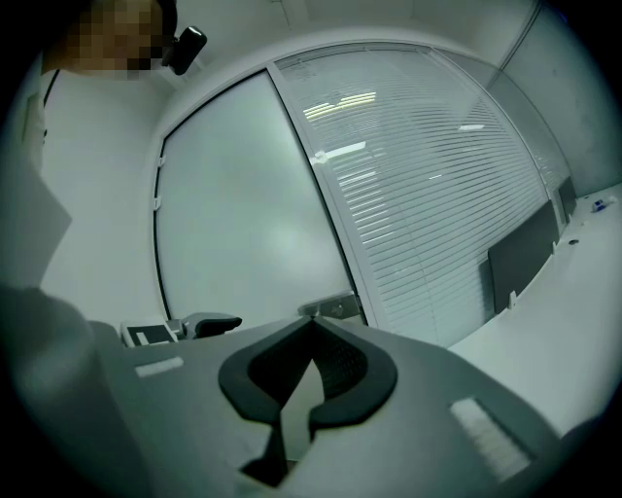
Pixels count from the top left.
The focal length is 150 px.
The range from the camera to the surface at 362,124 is 16.3 inches.
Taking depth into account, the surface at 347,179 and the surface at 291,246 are 10.4 inches apart.
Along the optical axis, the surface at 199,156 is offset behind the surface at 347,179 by 4.9 inches.
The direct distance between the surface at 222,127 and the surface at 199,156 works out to 6.9 inches.
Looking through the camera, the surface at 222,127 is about 20.8 inches away.
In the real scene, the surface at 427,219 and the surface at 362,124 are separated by 15.3 inches, point to point.
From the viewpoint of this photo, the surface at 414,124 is 14.9 inches away.
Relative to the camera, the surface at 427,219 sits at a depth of 14.5 inches.
